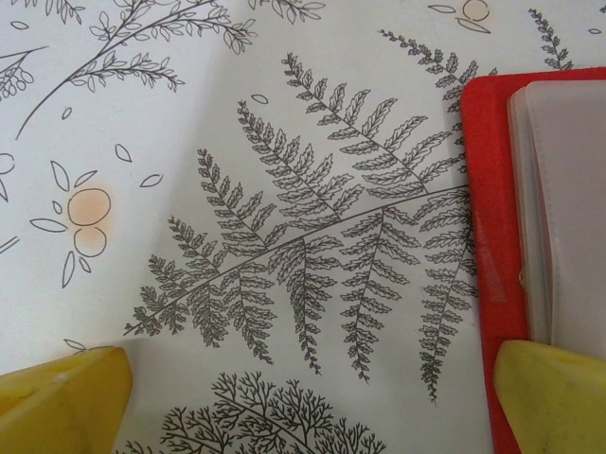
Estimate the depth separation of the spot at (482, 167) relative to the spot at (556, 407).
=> ~2.4 centimetres.
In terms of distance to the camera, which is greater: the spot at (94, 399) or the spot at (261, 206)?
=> The spot at (261, 206).
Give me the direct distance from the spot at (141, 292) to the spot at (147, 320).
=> ~0.8 centimetres.
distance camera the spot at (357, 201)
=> ~10.2 centimetres.
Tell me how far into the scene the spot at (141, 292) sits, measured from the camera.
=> ~10.2 centimetres.
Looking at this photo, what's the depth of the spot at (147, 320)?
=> ~10.1 centimetres.
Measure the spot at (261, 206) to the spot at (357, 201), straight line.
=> ~2.6 centimetres.
